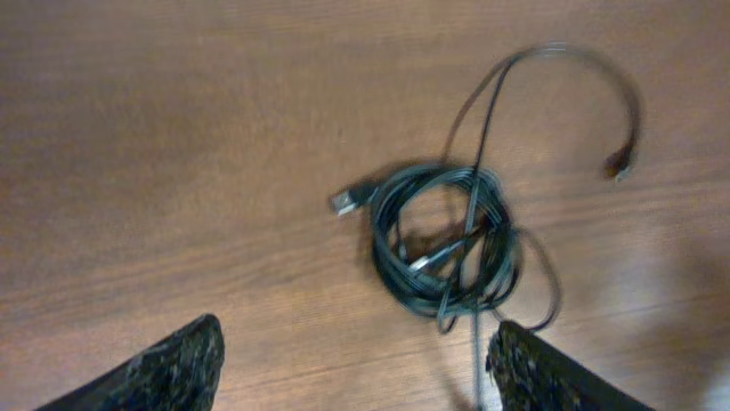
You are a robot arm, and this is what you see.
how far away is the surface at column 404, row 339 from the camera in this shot 252 mm
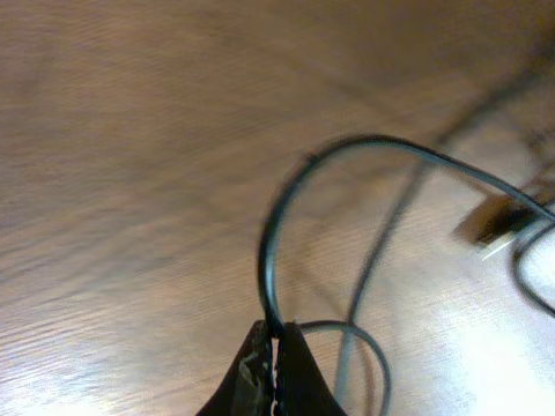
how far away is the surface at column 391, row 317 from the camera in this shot 183 mm
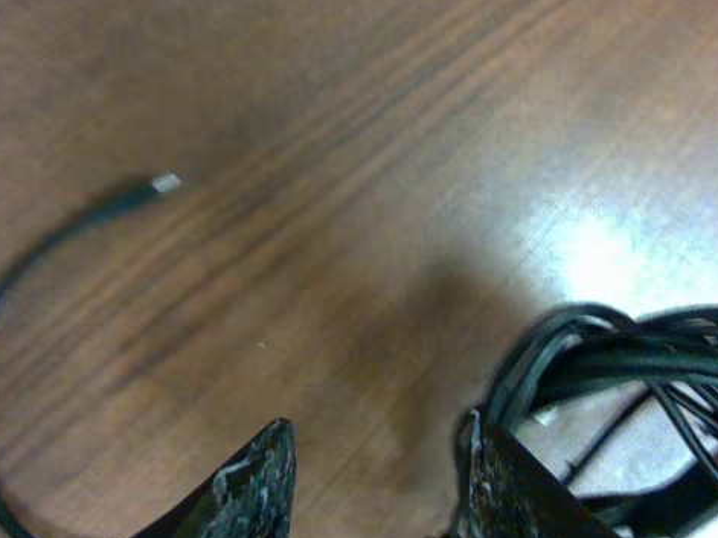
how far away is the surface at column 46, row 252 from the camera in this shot 158 mm
